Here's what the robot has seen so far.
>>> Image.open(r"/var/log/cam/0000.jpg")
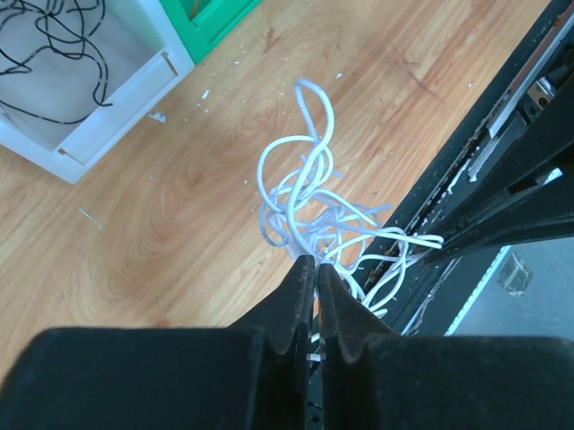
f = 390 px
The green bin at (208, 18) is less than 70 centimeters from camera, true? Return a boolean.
True

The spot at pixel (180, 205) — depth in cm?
Approximately 32.8 centimeters.

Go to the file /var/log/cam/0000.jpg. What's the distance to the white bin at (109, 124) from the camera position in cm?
Approximately 26.7 centimeters.

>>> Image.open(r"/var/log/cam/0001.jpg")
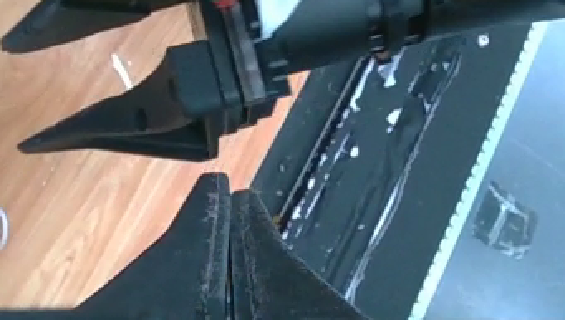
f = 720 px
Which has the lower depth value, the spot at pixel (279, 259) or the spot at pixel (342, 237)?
The spot at pixel (279, 259).

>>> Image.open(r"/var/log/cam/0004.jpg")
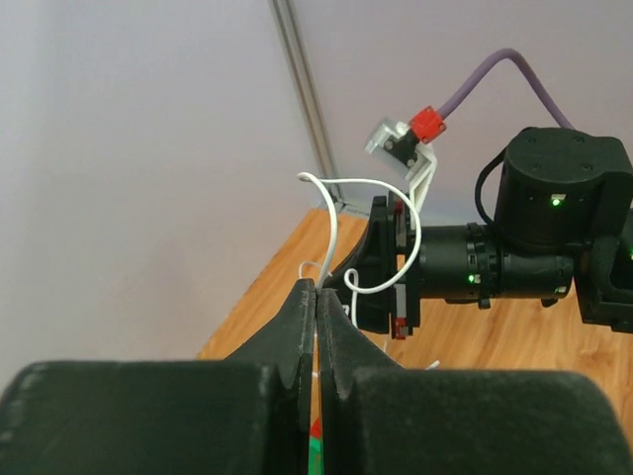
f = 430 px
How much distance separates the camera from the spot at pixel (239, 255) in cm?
Approximately 81.3 centimeters.

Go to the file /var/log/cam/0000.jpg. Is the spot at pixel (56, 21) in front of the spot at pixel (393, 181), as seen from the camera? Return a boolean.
True

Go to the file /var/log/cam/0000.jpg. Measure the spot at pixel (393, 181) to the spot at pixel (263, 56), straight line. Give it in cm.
Approximately 17.6 centimeters.

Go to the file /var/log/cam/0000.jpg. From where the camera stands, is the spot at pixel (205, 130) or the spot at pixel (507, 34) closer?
The spot at pixel (205, 130).

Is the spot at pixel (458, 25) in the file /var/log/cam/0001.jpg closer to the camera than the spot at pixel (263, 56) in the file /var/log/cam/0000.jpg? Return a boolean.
True

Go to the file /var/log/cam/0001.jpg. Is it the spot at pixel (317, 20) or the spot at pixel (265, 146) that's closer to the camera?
The spot at pixel (317, 20).

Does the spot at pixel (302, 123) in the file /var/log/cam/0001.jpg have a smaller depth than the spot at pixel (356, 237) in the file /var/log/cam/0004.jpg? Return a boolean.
True

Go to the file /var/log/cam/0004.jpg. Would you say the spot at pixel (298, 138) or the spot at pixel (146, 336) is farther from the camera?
The spot at pixel (298, 138).

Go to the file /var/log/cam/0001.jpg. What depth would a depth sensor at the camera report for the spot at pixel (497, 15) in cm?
Approximately 20.8 centimeters.

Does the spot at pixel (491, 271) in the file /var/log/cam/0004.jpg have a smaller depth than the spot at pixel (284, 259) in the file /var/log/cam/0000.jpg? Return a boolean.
True

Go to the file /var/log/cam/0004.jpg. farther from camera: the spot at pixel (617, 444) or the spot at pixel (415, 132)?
The spot at pixel (415, 132).

